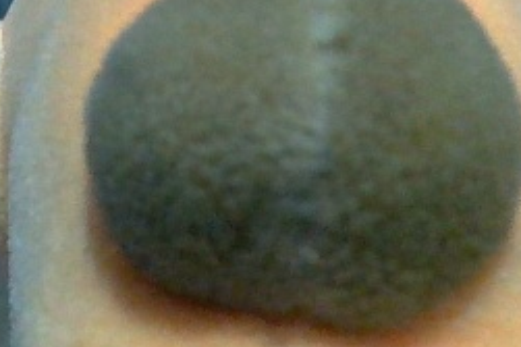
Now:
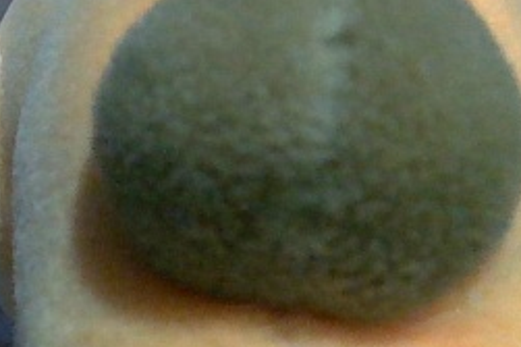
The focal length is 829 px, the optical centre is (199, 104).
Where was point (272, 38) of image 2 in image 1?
moved
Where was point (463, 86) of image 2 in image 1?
on the gripper
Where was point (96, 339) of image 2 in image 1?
moved
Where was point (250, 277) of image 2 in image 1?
on the gripper
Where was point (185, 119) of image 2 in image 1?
moved
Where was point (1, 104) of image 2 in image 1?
moved
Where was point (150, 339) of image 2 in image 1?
moved
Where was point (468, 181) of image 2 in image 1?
on the gripper
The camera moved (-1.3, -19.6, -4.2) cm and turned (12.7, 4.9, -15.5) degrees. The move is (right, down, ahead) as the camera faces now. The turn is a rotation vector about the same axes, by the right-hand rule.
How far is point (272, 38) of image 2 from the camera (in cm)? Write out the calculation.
Match in image 1: it moved, so can't triangulate
Depth ≈ 6.1 cm
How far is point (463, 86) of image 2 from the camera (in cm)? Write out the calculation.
Match in image 1: it moves with the camera, so can't triangulate
Depth ≈ 6.2 cm
